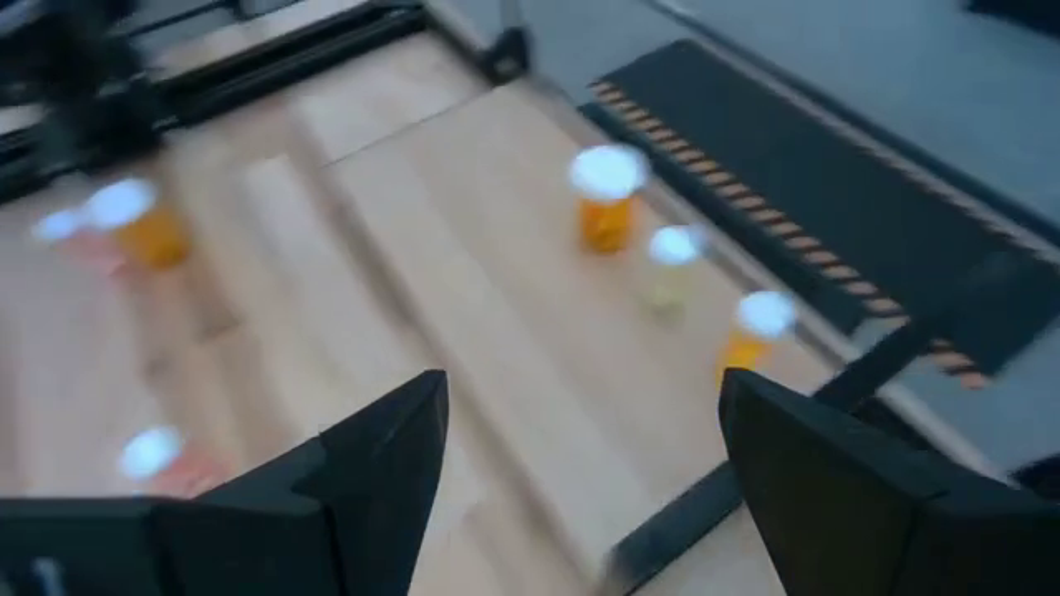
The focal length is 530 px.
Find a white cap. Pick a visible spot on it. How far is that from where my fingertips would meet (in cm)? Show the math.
Where the fingertips would meet: at (587, 391), depth ≈ 10.9 cm
White cap: at (608, 166), depth ≈ 34.9 cm
Ahead = object depth - fingertip depth = 34.9 - 10.9 = 24.0 cm
Right of the fingertips ≈ 3.7 cm
Down from the fingertips ≈ -10.7 cm
Straight-line distance = √(ahead² + right² + down²) = √(24.0² + 3.7² + (-10.7)²) = 26.5 cm
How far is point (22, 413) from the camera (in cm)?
40.0
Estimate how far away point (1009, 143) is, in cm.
165.5
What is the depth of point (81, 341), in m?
0.433
